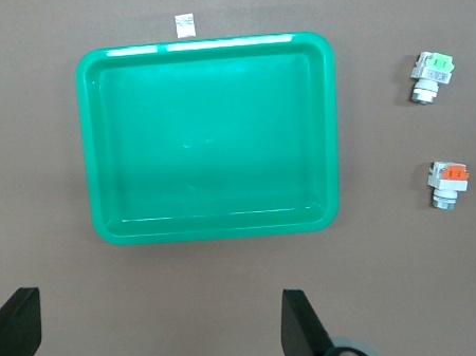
The planar move that aligns the end effector with the green tray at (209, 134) is 3.9 centimeters to the right and 4.0 centimeters up.
The green tray is at a depth of 56.2 centimeters.
